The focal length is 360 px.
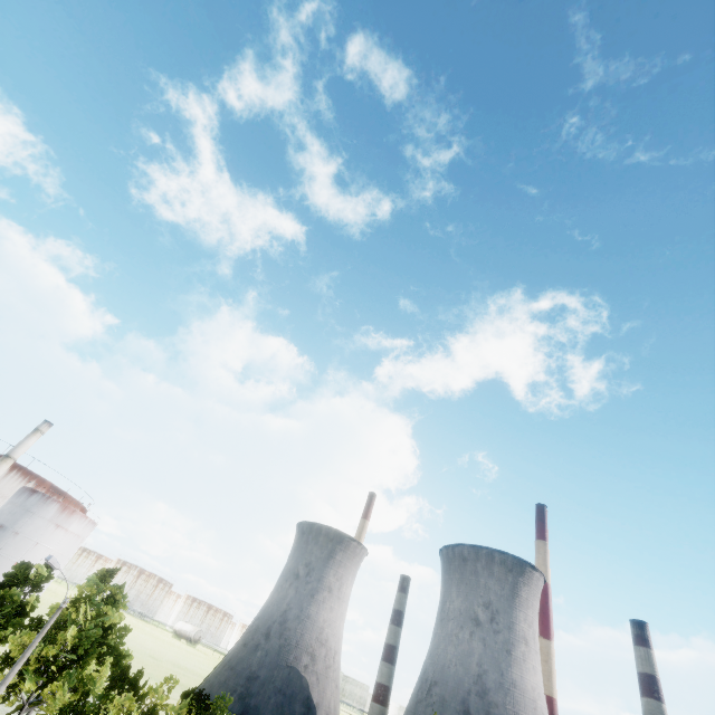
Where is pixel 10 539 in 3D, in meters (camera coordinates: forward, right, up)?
(51.69, -50.15, -26.25)

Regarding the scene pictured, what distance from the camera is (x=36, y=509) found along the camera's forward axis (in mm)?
54500

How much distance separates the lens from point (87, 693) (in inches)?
762

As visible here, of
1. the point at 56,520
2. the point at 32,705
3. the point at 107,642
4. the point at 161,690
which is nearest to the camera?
the point at 161,690

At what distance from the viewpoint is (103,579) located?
82.2 feet

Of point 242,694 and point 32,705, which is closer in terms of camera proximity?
point 32,705

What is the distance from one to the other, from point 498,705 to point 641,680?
26.6m

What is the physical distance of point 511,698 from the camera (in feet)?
211

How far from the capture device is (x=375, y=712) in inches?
3142

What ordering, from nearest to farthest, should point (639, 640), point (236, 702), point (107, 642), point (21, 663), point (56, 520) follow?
point (21, 663)
point (107, 642)
point (56, 520)
point (639, 640)
point (236, 702)

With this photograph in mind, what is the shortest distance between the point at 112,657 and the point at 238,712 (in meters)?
72.3

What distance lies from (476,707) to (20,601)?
238 ft

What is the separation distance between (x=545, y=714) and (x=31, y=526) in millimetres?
93912

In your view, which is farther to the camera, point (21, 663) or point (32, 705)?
point (32, 705)

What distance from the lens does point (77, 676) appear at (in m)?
22.1

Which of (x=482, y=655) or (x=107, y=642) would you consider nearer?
(x=107, y=642)

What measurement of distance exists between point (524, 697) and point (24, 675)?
7997 cm

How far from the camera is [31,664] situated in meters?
20.5

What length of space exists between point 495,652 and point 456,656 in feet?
24.8

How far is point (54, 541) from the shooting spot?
54.6 metres

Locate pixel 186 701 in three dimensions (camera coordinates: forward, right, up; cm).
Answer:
(1798, -863, -1728)

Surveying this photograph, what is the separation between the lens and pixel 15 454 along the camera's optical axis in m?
53.0

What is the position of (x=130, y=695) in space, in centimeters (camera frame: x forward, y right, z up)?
(1842, -1172, -1741)
